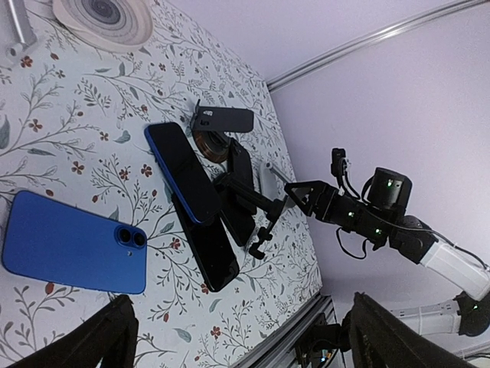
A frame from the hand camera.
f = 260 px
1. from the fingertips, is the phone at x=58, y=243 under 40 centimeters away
yes
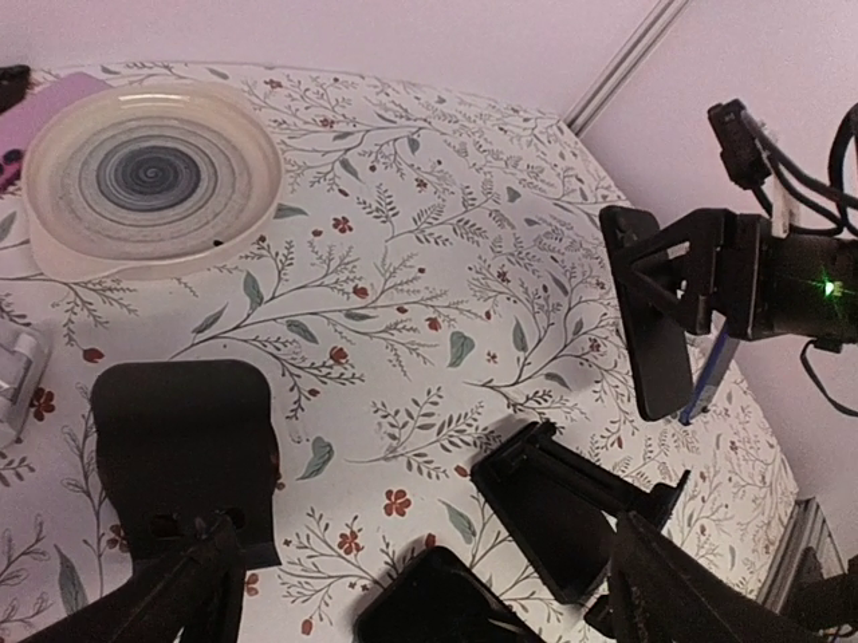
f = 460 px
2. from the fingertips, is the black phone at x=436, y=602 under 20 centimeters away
yes
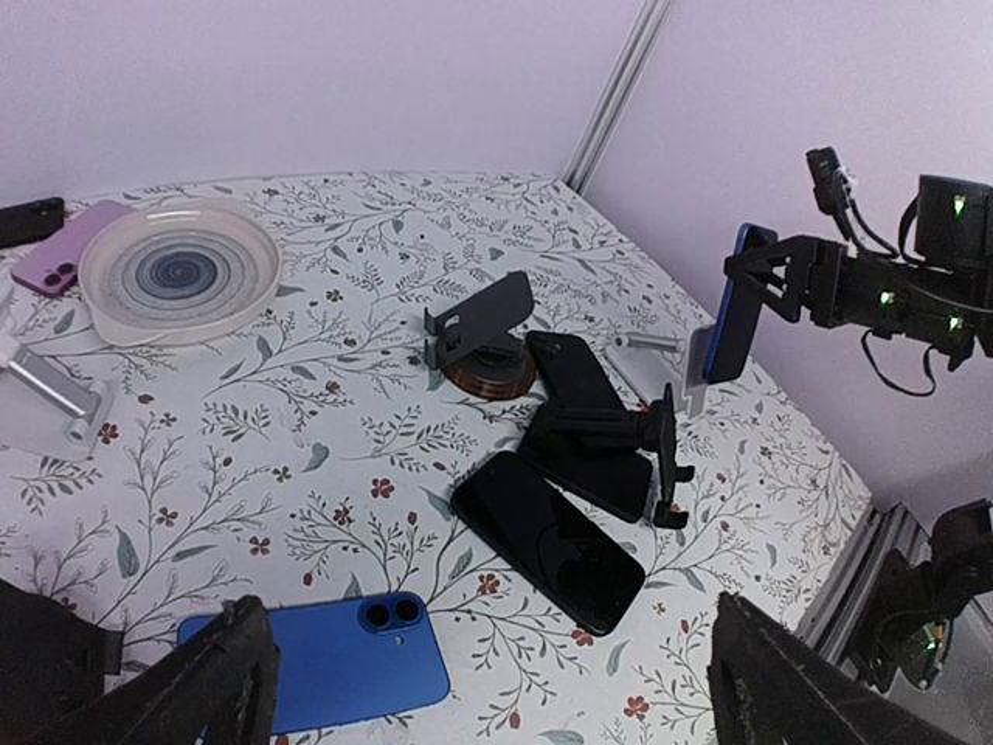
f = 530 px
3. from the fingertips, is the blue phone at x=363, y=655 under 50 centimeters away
yes
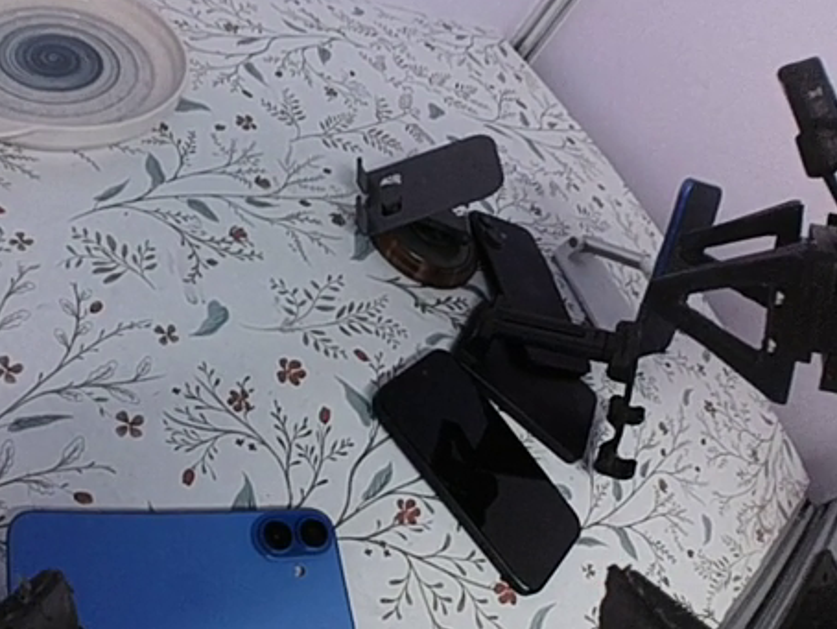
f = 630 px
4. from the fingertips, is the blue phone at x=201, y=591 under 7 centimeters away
no
